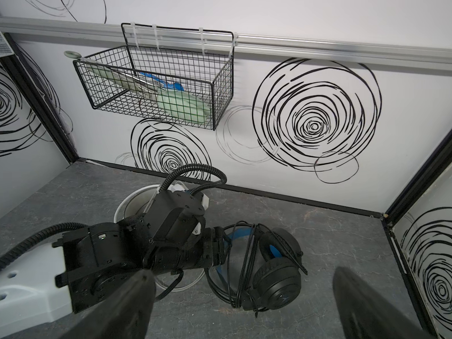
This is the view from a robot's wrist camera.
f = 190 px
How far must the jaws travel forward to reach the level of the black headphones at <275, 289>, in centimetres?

13.1 cm.

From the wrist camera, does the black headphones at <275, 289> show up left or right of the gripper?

Right.

